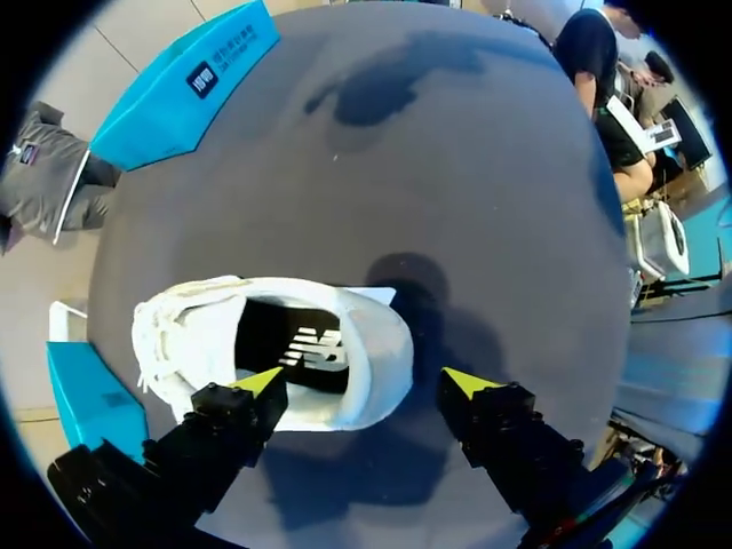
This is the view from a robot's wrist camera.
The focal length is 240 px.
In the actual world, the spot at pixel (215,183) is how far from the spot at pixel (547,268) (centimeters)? My estimate is 38.8 centimeters.
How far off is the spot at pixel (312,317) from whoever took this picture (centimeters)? Its depth is about 16.1 centimeters.
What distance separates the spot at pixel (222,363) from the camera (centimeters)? 10.9 centimeters.
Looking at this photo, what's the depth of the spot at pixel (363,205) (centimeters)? Depth: 21.8 centimeters.
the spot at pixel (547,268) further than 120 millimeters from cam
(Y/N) Y
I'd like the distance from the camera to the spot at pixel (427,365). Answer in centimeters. It's roughly 19.0 centimeters from the lens.
